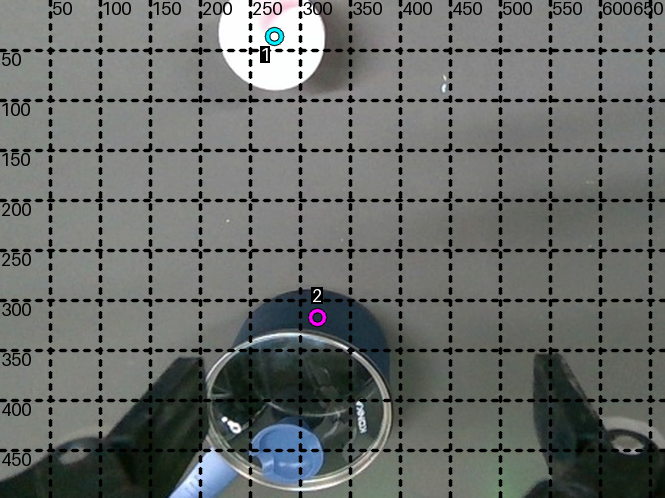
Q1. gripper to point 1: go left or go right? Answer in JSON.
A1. {"value": "left"}

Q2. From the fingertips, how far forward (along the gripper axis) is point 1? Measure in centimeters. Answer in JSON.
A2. {"value_cm": 31.3}

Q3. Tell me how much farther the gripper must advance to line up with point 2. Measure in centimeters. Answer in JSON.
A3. {"value_cm": 33.6}

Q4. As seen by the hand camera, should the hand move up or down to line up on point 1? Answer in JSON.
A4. {"value": "up"}

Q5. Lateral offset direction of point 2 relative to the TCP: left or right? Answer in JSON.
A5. {"value": "left"}

